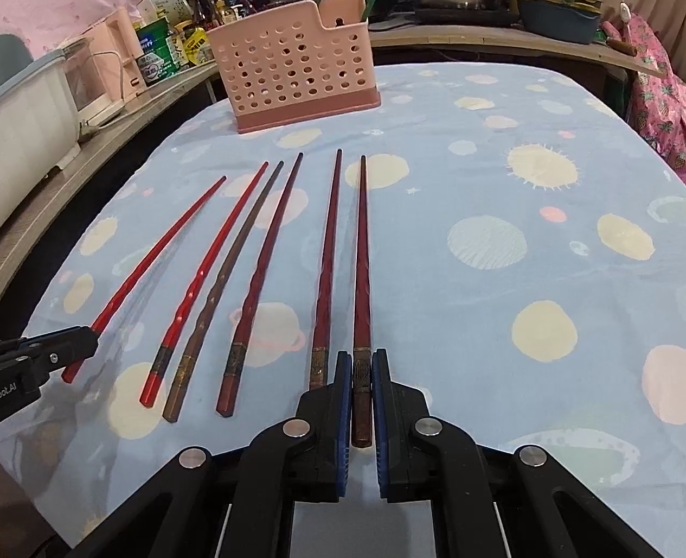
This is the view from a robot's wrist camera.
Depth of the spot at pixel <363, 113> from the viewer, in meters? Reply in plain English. The distance between the lens and the spot at pixel <363, 113> is 0.350 m.
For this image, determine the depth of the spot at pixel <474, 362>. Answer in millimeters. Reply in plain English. Along the camera's viewing axis, the spot at pixel <474, 362> is 143 mm out.
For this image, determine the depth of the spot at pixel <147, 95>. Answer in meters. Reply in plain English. The spot at pixel <147, 95> is at a depth of 0.553 m.
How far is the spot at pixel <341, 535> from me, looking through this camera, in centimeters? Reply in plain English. Measured from the camera, the spot at pixel <341, 535> is 10.6 cm away.
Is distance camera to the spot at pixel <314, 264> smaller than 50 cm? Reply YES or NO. YES
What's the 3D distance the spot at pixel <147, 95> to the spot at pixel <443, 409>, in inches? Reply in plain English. The real-world distance between the spot at pixel <147, 95> and the spot at pixel <443, 409> is approximately 30.3 in.
